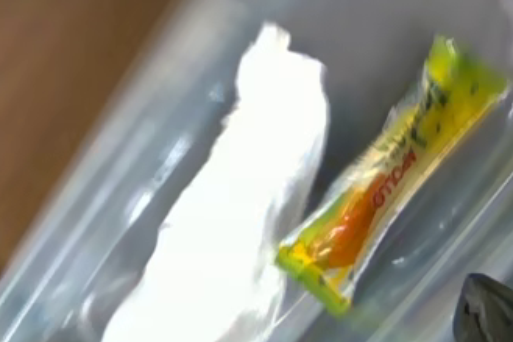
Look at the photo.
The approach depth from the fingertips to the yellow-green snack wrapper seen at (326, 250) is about 0.128m.
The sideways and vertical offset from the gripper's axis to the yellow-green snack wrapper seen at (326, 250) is 0.061m right and 0.083m down.
